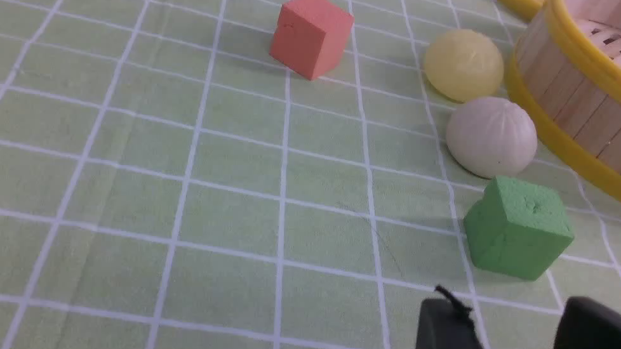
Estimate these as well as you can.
(1) Estimate the real-world distance between the spot at pixel (465,164) and the spot at pixel (123,302). A rough figure will do. Don't use digits.
Solution: twenty-two centimetres
(2) In terms of distance to the camera, which is greater: the spot at pixel (123,302) or the spot at pixel (63,7)?
Solution: the spot at pixel (63,7)
(3) which one closer to camera, the spot at pixel (317,66) or the spot at pixel (429,242)?
Solution: the spot at pixel (429,242)
(4) How far is the spot at pixel (13,63) from me, looking through this camera? A rough figure will do. Don't use digits.
Solution: twenty-nine centimetres
(5) Depth-wise, how much farther is the spot at pixel (465,164) than the spot at pixel (566,338)? A rough figure will do. Don't use digits.
Solution: twenty-four centimetres
(6) Quick check: how far is the spot at pixel (566,338) from the spot at pixel (13,63)? A rough figure will do. Don't use digits.
Solution: twenty-nine centimetres
(7) In the actual world, the spot at pixel (429,242) is how far from the spot at pixel (63,7)? A rough figure will do. Don't use digits.
Solution: twenty-five centimetres
